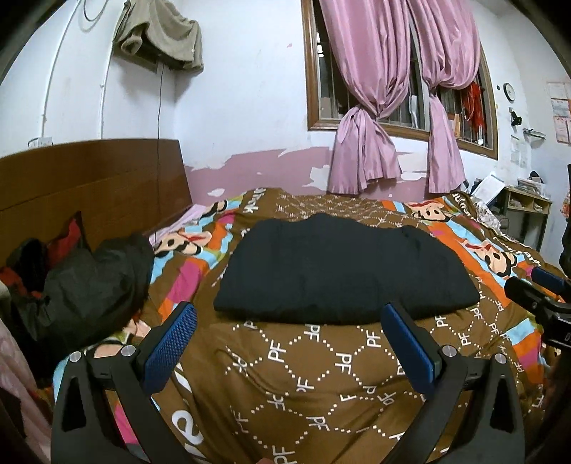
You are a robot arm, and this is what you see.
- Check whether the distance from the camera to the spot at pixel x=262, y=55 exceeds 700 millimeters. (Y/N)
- Y.
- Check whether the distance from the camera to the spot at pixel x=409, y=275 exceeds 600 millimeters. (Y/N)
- N.
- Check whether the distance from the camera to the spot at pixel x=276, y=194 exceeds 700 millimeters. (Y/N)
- Y.
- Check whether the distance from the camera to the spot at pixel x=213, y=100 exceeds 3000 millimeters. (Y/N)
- N.
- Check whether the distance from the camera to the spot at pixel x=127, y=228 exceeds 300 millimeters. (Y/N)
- Y.
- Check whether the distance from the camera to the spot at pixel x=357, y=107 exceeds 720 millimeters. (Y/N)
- Y.
